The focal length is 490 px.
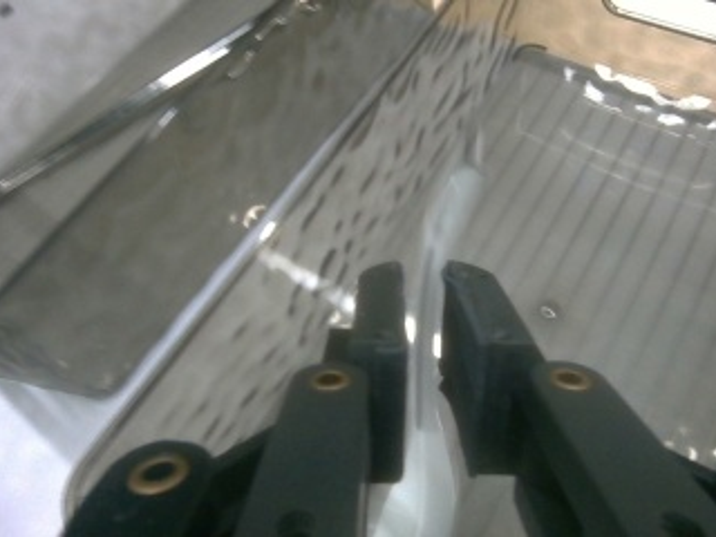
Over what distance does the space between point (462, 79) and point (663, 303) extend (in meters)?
0.122

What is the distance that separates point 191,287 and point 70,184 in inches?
4.12

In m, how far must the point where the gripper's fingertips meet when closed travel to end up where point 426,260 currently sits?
0.097

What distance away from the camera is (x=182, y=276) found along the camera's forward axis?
206 millimetres

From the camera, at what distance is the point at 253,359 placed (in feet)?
0.541

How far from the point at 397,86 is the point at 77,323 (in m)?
0.137

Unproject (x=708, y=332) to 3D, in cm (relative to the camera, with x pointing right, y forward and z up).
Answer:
(13.2, 17.6, -2.4)

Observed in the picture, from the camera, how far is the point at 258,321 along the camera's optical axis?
0.155 meters

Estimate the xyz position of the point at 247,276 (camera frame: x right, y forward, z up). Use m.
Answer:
(-0.031, 0.140, -0.002)

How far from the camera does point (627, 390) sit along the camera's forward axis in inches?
6.78

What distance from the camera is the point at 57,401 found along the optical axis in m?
0.212

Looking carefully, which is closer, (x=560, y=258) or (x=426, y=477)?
(x=426, y=477)

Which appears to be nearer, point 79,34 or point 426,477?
point 426,477

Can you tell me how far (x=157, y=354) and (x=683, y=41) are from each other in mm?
262

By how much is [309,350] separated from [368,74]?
0.449 ft

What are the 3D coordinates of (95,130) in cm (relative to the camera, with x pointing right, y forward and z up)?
(-14.4, 27.2, 7.6)

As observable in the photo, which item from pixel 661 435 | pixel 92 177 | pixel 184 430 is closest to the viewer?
pixel 184 430

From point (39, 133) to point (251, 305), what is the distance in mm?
213

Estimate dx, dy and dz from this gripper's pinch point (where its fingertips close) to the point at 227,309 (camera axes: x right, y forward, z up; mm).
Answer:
(-50, 27, -5)

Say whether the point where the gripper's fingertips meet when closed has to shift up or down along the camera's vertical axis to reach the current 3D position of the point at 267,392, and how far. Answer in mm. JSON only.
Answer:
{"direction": "down", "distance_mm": 40}

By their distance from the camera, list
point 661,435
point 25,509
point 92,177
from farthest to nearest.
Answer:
1. point 92,177
2. point 25,509
3. point 661,435

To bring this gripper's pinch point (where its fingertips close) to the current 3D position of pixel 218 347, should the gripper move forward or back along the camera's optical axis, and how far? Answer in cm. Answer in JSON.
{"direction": "forward", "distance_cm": 3.2}

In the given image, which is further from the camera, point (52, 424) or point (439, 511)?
point (52, 424)

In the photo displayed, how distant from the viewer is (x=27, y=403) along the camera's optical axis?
214 millimetres

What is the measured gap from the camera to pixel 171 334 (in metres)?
0.216

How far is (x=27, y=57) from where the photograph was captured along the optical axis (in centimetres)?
25.5

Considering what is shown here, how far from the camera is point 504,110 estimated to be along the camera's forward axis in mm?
231
